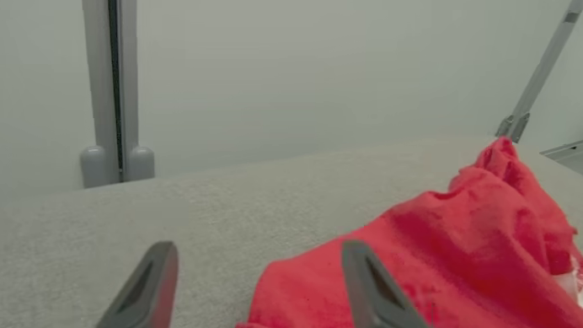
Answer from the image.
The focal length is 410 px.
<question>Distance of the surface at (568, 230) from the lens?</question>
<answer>It's roughly 24cm from the lens.</answer>
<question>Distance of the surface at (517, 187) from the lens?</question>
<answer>It's roughly 27cm from the lens.</answer>
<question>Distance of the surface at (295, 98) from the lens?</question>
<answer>It's roughly 76cm from the lens.</answer>
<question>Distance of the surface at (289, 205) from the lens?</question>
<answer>It's roughly 34cm from the lens.</answer>
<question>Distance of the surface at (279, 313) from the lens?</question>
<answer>It's roughly 18cm from the lens.</answer>
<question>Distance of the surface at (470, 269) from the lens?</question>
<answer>It's roughly 22cm from the lens.</answer>
